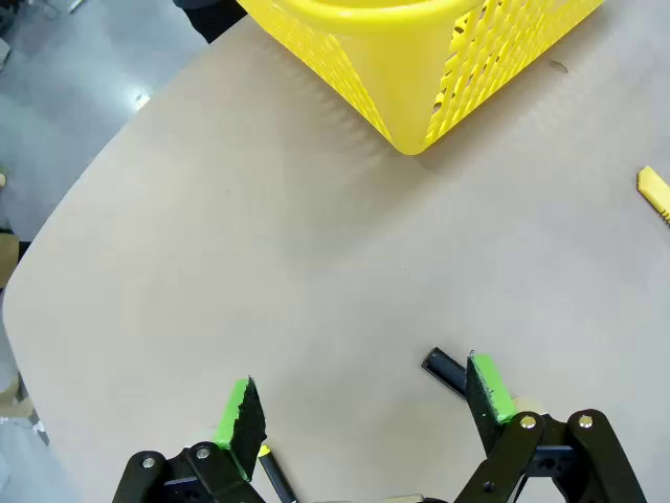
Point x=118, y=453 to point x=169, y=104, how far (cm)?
32.4
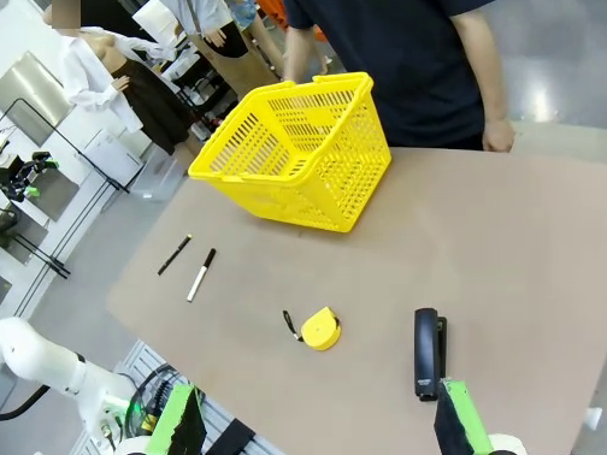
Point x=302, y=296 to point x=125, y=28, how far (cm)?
448.2
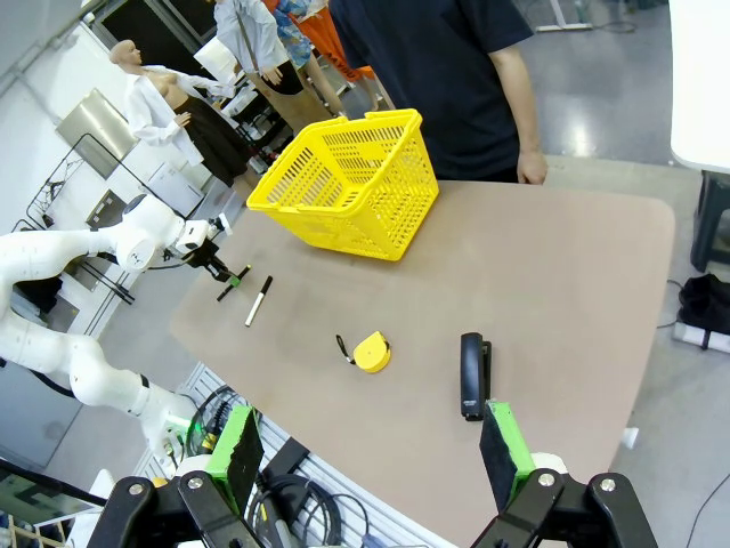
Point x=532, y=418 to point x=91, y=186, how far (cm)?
453.2
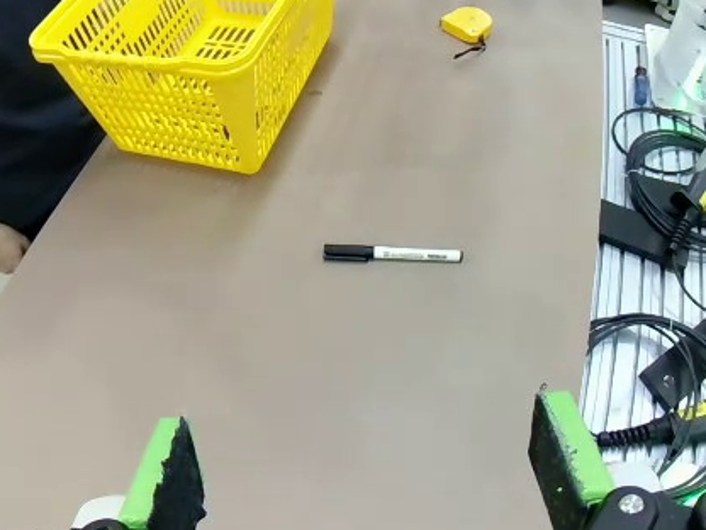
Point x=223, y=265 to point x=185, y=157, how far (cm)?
14.6
